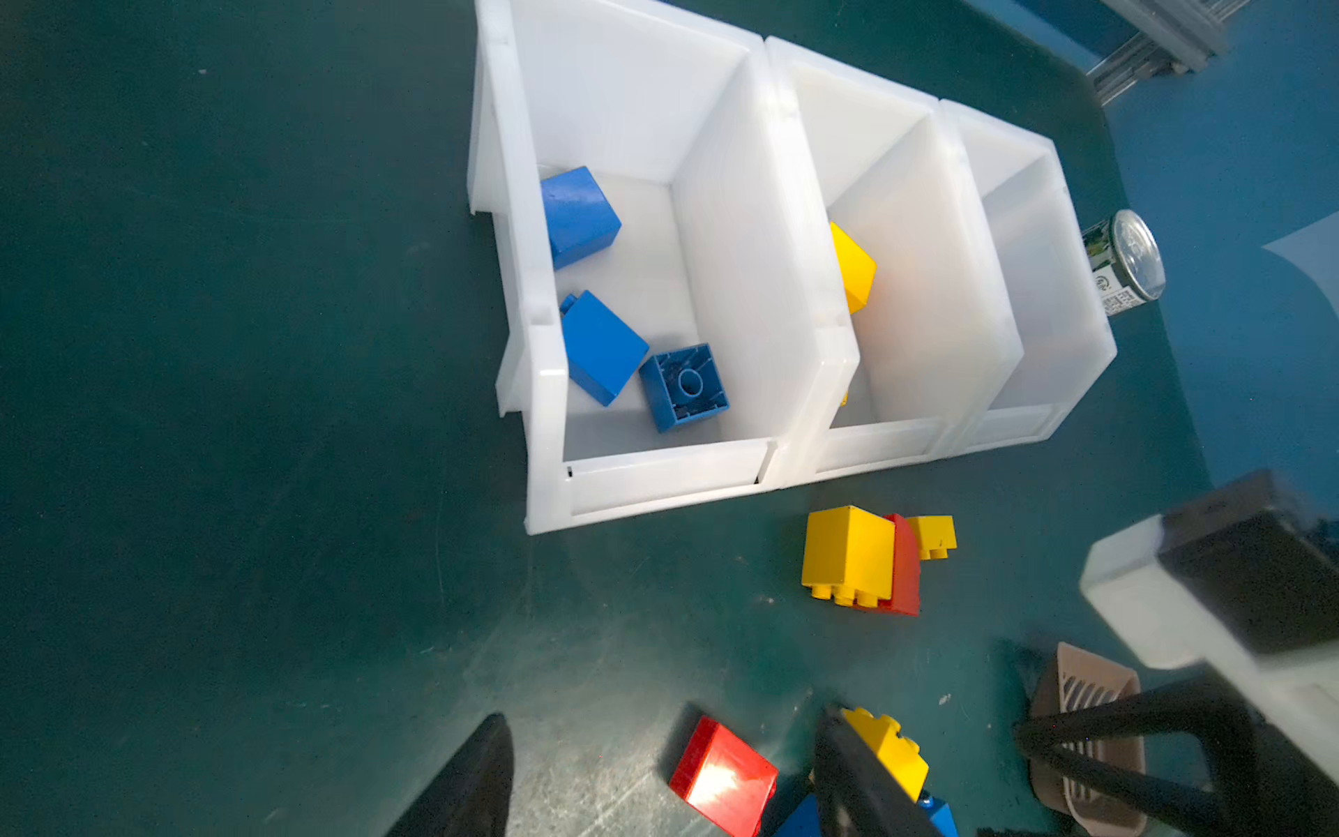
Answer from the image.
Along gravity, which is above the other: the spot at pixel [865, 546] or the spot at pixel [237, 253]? spot at pixel [865, 546]
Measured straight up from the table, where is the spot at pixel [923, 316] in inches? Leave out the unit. 1.8
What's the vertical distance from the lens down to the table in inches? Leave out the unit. 8.1
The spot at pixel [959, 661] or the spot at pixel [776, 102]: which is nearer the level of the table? spot at pixel [959, 661]
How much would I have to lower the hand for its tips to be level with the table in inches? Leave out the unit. 4.4
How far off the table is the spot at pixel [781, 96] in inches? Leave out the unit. 3.0
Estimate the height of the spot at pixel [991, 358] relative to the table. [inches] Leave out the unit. 2.9
